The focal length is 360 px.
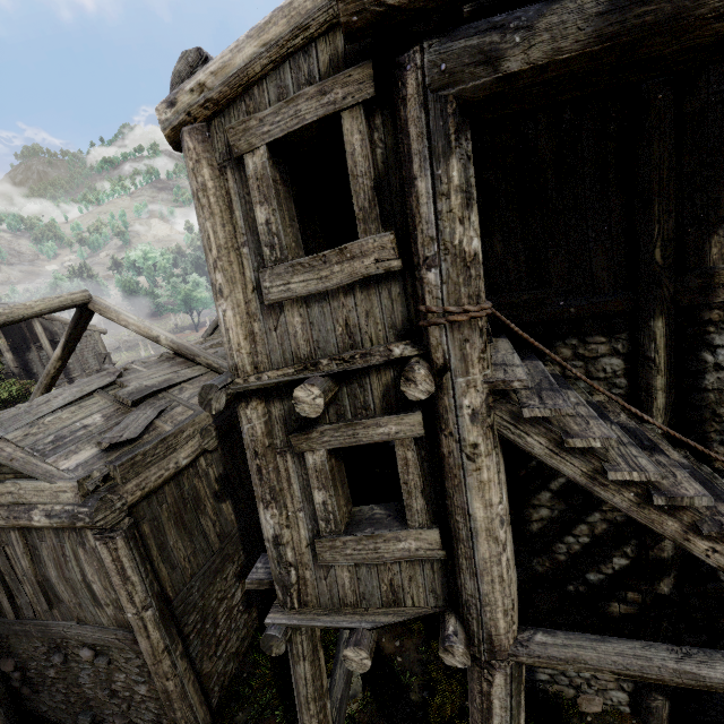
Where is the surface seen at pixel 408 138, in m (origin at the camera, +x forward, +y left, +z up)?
(2.71, -0.35, 1.67)

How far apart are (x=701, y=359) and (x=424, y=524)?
3.97 meters

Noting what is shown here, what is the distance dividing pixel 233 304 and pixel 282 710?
26.7 feet

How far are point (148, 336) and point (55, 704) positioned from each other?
27.4 ft

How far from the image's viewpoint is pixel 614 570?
529 centimetres

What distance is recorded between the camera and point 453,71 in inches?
96.1

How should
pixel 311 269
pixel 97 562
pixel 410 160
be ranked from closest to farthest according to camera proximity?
pixel 410 160 < pixel 311 269 < pixel 97 562

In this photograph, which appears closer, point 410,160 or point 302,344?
point 410,160

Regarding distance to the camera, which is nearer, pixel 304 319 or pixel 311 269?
pixel 311 269

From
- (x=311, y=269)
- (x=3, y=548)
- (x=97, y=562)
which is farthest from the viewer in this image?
(x=3, y=548)

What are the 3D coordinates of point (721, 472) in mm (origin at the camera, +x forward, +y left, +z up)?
(4508, -4473, -1373)

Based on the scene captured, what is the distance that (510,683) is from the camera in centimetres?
351

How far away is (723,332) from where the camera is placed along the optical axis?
430 cm

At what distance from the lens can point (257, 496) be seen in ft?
13.2

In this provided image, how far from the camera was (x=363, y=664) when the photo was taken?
3652 mm

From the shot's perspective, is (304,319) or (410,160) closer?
(410,160)

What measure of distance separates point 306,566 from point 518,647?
2261 mm

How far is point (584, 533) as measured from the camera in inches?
208

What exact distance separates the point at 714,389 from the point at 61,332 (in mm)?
36472

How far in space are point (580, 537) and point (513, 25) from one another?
19.8 ft

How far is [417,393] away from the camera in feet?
10.0

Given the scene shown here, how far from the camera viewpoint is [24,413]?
261 inches

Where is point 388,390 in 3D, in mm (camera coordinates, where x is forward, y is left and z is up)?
(3445, -253, -275)
